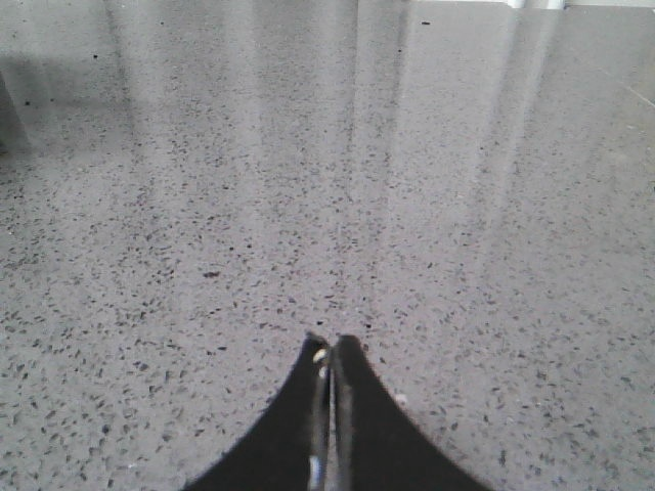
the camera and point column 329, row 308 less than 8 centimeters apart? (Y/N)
N

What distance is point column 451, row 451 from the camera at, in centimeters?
around 14.4 centimeters

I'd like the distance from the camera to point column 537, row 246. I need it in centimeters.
around 22.4 centimeters

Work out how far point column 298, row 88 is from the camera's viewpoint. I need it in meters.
around 0.365 meters

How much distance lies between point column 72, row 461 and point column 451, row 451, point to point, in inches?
around 4.1 inches

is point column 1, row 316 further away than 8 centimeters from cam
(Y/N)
Y

